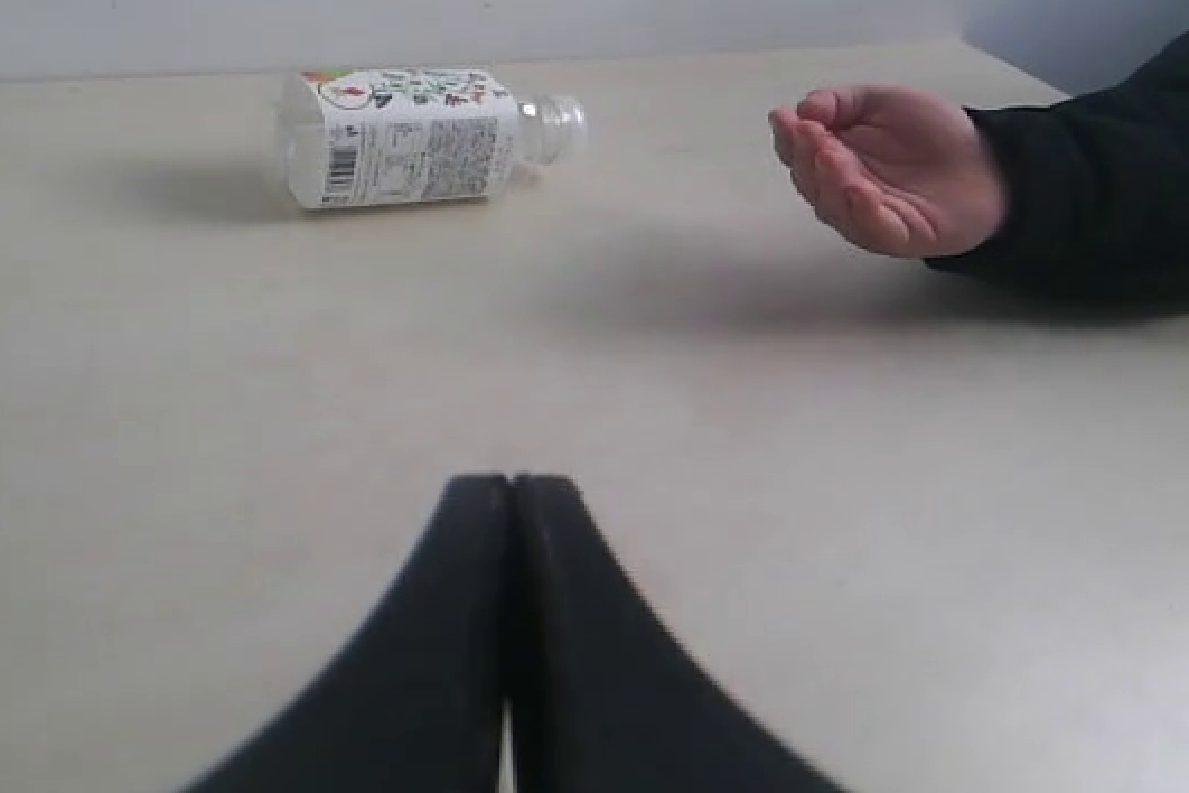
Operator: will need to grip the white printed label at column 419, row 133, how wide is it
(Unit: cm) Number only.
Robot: 6.9
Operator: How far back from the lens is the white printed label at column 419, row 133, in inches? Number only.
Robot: 21.9
